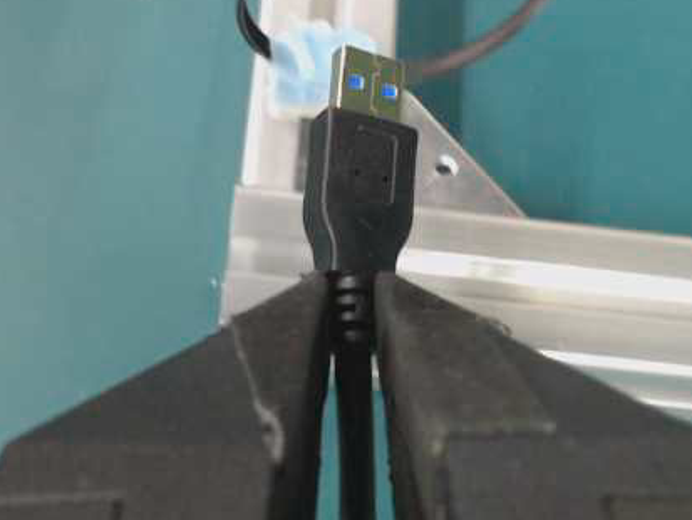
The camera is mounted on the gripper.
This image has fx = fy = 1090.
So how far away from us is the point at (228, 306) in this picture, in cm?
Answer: 20.8 centimeters
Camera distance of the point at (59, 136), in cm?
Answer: 24.2 centimeters
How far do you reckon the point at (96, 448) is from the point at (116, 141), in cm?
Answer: 17.5 centimeters
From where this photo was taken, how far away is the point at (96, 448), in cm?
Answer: 7.7 centimeters
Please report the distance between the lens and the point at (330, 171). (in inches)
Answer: 6.4 inches
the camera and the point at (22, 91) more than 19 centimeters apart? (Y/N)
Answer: Y
